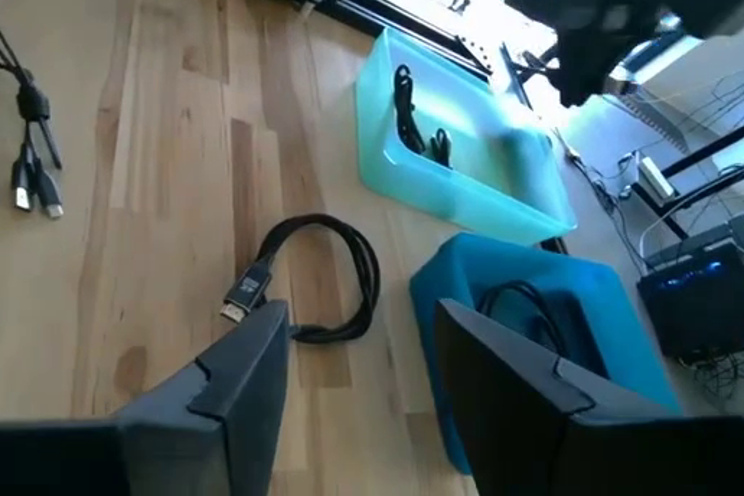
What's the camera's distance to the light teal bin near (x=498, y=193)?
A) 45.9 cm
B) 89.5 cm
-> A) 45.9 cm
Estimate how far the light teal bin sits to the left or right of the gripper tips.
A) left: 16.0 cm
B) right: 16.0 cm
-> B) right: 16.0 cm
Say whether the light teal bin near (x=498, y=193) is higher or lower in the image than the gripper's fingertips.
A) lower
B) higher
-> B) higher
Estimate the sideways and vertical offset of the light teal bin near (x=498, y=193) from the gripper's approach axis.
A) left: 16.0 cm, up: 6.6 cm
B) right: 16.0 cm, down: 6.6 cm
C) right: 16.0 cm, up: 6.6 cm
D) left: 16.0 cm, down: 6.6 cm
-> B) right: 16.0 cm, down: 6.6 cm
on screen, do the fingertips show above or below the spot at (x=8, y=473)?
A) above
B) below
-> A) above
